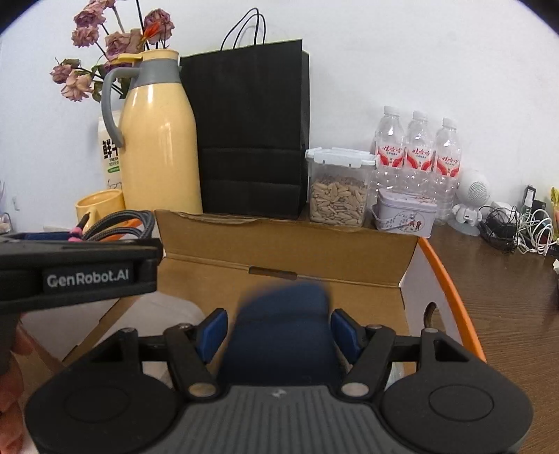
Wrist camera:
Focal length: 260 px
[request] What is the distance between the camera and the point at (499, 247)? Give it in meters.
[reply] 0.394 meters
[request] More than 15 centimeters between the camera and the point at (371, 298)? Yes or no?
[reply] yes
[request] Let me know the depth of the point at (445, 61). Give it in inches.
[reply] 13.6 inches
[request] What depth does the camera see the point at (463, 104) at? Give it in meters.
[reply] 0.379 meters
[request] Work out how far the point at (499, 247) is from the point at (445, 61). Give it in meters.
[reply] 0.405 meters
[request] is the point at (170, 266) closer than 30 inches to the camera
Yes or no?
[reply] yes
